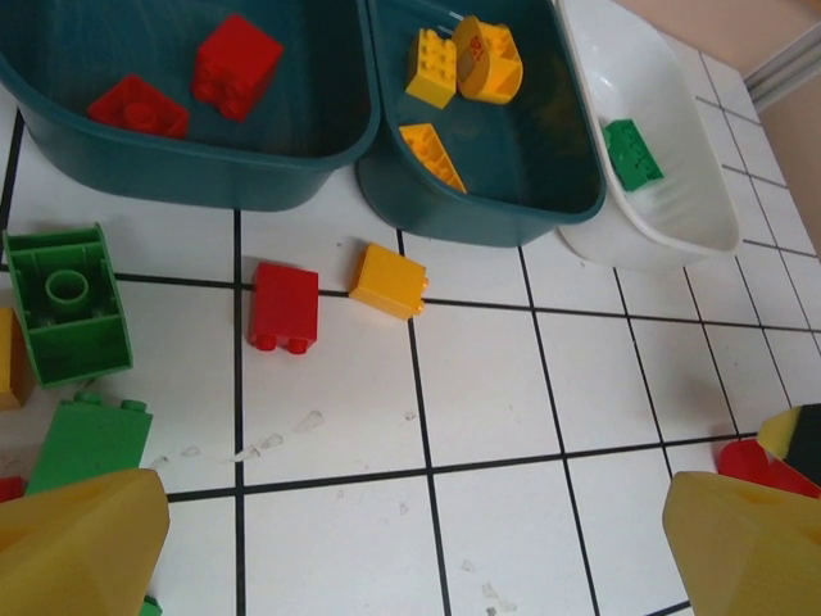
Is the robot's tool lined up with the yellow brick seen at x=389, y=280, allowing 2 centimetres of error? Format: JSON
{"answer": false}
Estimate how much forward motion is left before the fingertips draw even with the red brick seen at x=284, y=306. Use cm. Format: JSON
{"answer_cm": 16}
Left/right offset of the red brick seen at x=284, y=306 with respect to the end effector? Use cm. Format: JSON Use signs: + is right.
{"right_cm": -6}
